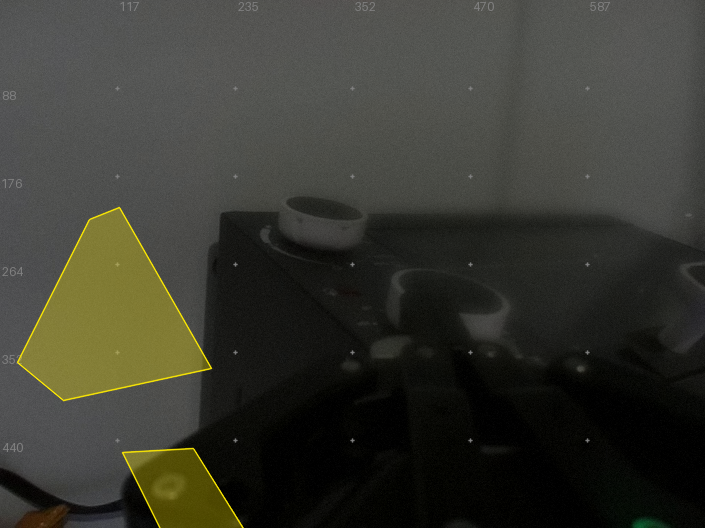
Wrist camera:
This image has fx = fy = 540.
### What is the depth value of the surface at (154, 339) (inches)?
11.4 inches

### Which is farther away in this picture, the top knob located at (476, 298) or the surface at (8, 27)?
the surface at (8, 27)

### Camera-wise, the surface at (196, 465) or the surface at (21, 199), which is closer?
the surface at (196, 465)

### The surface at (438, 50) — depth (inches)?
13.5 inches

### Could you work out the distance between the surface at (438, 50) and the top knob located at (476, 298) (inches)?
8.6 inches

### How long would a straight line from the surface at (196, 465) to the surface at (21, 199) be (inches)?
8.0 inches

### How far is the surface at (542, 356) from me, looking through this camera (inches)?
7.7 inches

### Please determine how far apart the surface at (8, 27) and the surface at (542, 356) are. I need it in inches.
9.8 inches

